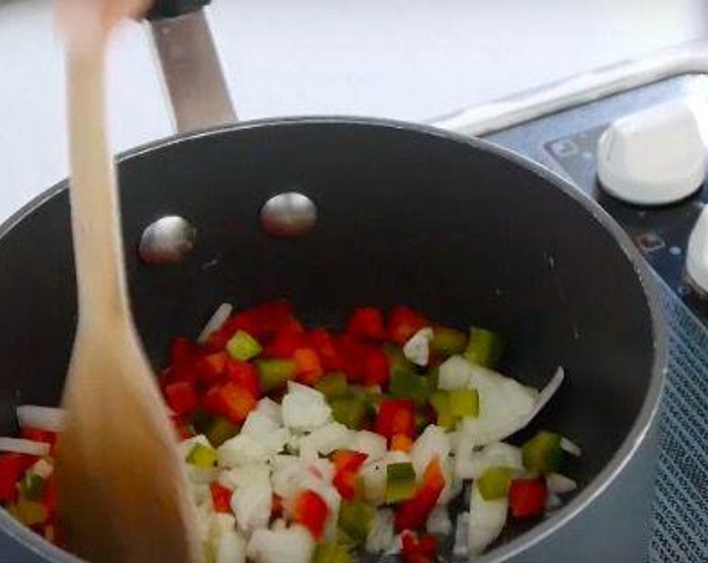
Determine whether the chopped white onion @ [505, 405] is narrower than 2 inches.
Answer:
Yes
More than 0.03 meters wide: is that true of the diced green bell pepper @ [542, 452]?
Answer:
No
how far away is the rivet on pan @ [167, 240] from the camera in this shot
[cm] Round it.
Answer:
Looks like 64 centimeters.
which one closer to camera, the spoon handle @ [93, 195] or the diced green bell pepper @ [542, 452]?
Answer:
The spoon handle sits closer.
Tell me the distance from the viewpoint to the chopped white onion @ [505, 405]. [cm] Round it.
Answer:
The depth is 64 centimeters.
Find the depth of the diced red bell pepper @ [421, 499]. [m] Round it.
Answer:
Approximately 0.61 meters.
